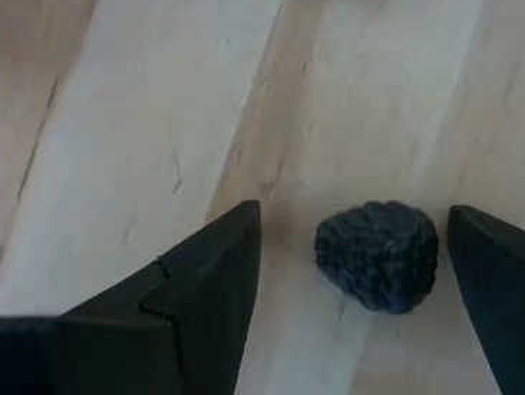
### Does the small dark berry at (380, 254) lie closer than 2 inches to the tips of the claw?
Yep.

